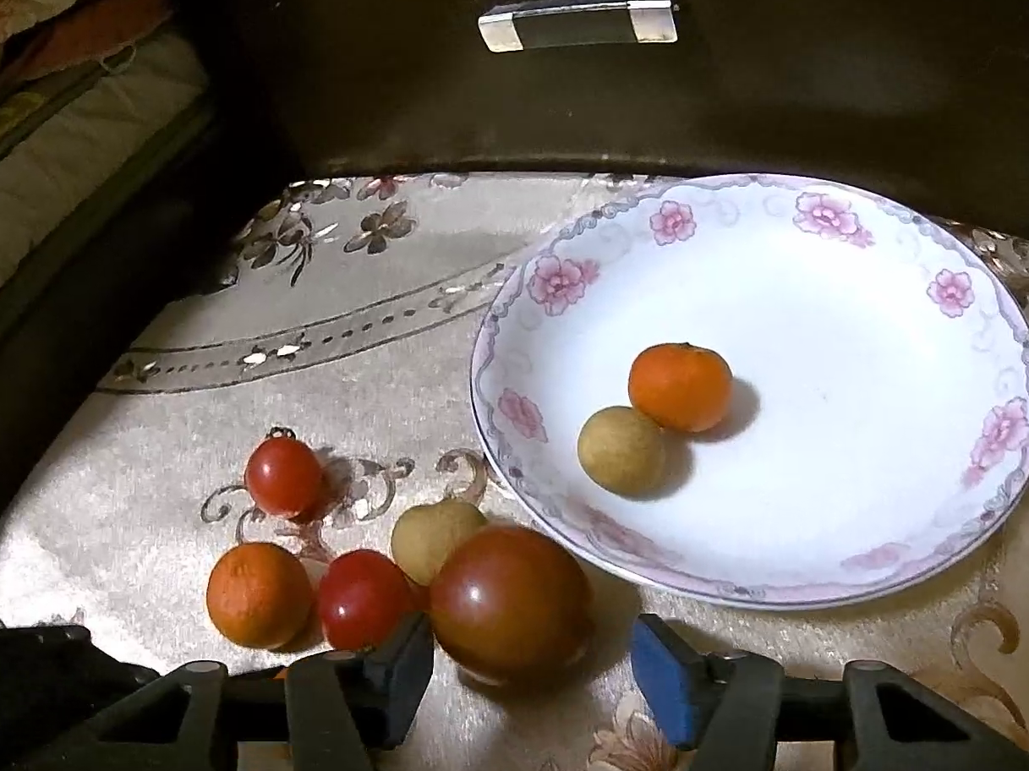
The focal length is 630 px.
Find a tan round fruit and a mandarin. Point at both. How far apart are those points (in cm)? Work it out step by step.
Tan round fruit: pixel (621, 449), depth: about 16.8 cm
Mandarin: pixel (681, 385), depth: about 17.2 cm
Difference across the image: about 2.5 cm
Depth difference = 17.2 - 16.8 = 0.4 cm
Distance = sqrt(difference across the image^2 + depth difference^2) = sqrt(2.5^2 + 0.4^2) = 2.5 cm
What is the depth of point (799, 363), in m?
0.195
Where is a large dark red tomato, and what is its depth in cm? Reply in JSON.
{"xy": [510, 604], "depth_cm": 14.0}
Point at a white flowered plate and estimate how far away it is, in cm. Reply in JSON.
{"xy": [852, 472], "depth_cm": 16.8}
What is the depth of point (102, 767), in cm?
5.2
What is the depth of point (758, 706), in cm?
7.8
